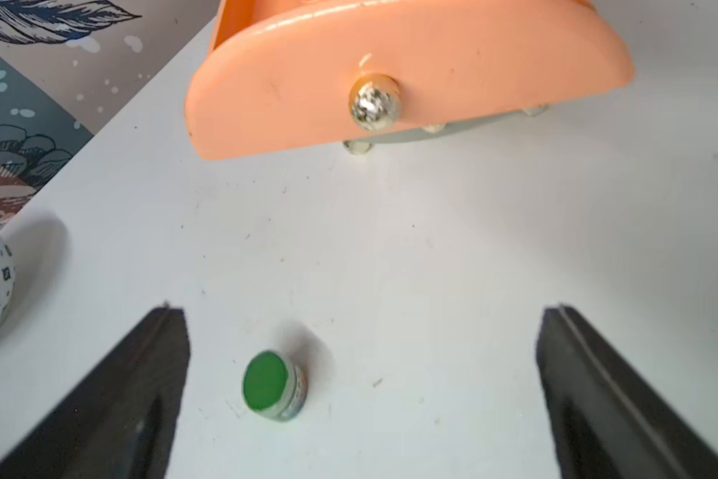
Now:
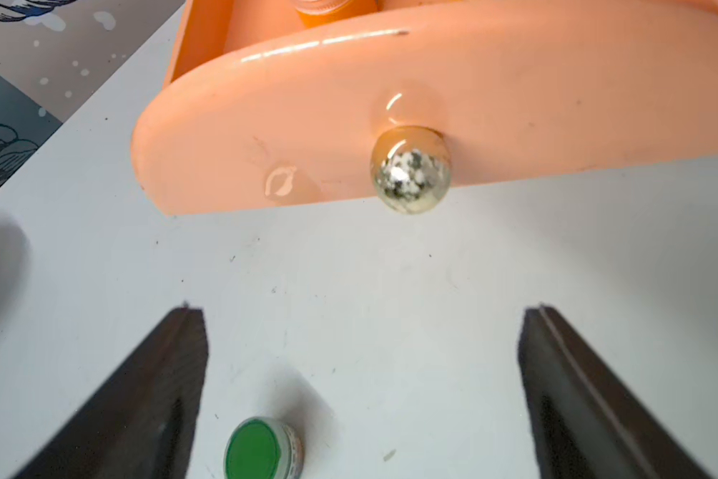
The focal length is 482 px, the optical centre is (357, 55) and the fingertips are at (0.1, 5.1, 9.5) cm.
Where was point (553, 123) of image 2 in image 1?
[465, 69]
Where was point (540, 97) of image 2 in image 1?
[455, 50]
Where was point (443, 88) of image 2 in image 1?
[394, 45]
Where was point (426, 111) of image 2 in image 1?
[385, 63]
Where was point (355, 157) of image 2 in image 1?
[338, 100]
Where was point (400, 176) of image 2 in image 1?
[366, 104]
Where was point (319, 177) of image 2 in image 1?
[314, 120]
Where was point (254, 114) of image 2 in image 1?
[274, 66]
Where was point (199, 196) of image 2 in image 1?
[231, 139]
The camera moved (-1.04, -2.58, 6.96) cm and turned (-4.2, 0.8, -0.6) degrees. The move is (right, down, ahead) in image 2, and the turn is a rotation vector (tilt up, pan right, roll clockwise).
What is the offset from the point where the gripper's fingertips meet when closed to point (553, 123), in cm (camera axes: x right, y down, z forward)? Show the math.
In image 1: (465, 69)
Lens distortion: small
With the camera's turn undone = (465, 69) rotated by (4.2, -0.8, 0.6) degrees = (458, 35)
Shift in x = 458 - 553 = -95 px
Pixels from centre = 458 - 357 = 101 px
Depth = (focal length × move right - pixels from centre × move ahead) / shift = (482 × (-1.04) - 101 × 6.96) / (-95) = (-501.28 - 702.96) / (-95) = -1204.24 / (-95) = 12.7 cm
Right of the camera = (x - centre x) × depth / focal length = (553 - 357) × 12.7 / 482 = 5.2 cm
Down from the camera = (y - centre y) × depth / focal length = (123 - 55) × 12.7 / 482 = 1.8 cm
Offset = (right, down, depth) - fingertips = (5.2, 1.8, 12.7) - (0.1, 5.1, 9.5) = (5.1, -3.3, 3.2) cm
Would closing now pinch that exact spot? no
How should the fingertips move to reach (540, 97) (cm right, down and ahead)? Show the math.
In image 1: (455, 50)
Lens distortion: small
With the camera's turn undone = (455, 50) rotated by (4.2, -0.8, 0.6) degrees = (449, 16)
Shift in x = 449 - 540 = -91 px
Pixels from centre = 449 - 357 = 92 px
Depth = (focal length × move right - pixels from centre × move ahead) / shift = (482 × (-1.04) - 92 × 6.96) / (-91) = (-501.28 - 640.32) / (-91) = -1141.6 / (-91) = 12.5 cm
Right of the camera = (x - centre x) × depth / focal length = (540 - 357) × 12.5 / 482 = 4.7 cm
Down from the camera = (y - centre y) × depth / focal length = (97 - 55) × 12.5 / 482 = 1.1 cm
Offset = (right, down, depth) - fingertips = (4.7, 1.1, 12.5) - (0.1, 5.1, 9.5) = (4.6, -4.0, 3.0) cm
Would closing now pinch that exact spot? no
